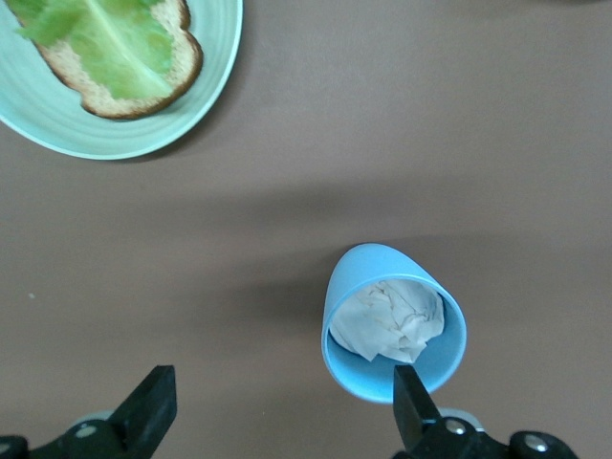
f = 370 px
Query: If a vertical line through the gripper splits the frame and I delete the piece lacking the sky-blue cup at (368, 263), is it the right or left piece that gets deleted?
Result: Left
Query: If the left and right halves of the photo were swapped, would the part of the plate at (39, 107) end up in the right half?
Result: Yes
